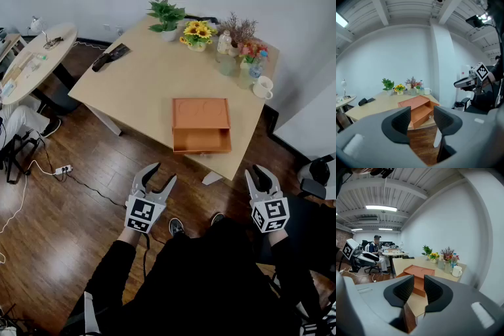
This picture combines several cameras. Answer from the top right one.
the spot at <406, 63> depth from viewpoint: 116.8 cm
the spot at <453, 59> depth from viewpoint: 107.8 cm
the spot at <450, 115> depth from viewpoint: 5.3 cm
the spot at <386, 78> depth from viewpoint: 114.2 cm
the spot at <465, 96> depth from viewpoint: 110.2 cm
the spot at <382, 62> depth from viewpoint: 106.5 cm
